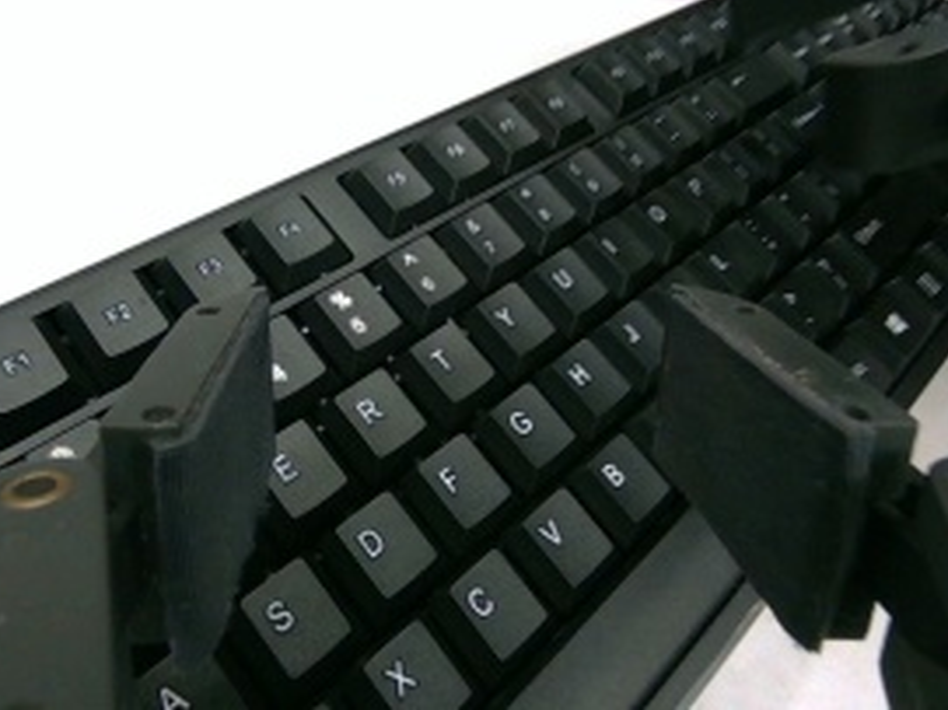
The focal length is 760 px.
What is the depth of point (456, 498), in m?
0.134
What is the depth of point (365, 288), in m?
0.151
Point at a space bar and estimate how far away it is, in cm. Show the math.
Pixel: (613, 662)
Opposite edges: (600, 605), (670, 669)
Apparent size = √((670 - 600)² + (669 - 605)²) = 95 px
Physical size ≈ 1.6 cm
Depth = focal length · physical size / apparent size = 760 · 1.6 / 95 = 12.8 cm
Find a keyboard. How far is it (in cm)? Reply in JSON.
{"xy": [491, 571], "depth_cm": 12.9}
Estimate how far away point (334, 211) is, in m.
0.164
